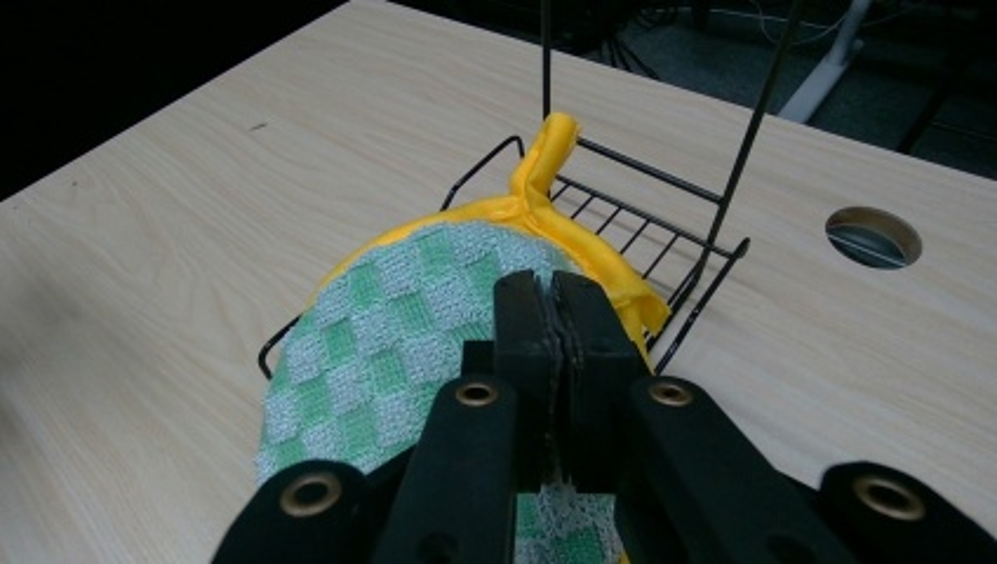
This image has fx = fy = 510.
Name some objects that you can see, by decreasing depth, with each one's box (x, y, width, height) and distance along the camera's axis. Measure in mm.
black wire rack: [259, 0, 548, 378], 305 mm
green checkered pot holder: [256, 221, 367, 343], 141 mm

